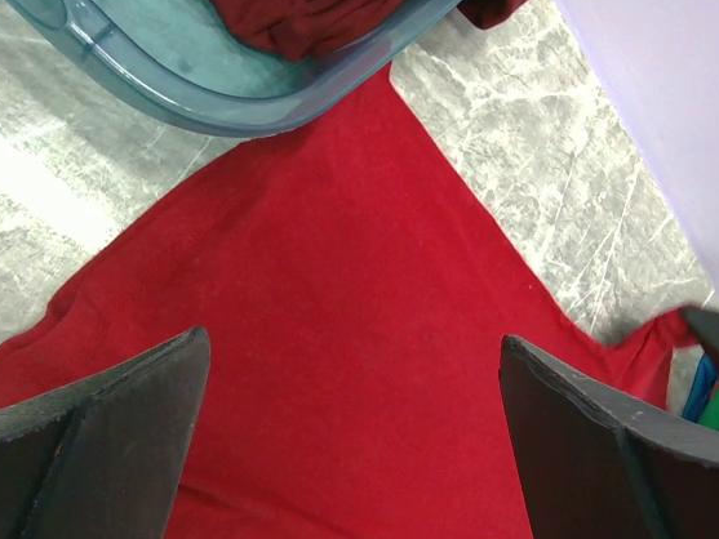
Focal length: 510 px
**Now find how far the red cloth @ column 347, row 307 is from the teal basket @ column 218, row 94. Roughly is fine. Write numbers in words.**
One hundred seventy-three millimetres.

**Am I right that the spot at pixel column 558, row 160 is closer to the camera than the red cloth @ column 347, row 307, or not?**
No.

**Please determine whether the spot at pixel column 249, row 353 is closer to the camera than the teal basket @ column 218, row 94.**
No.

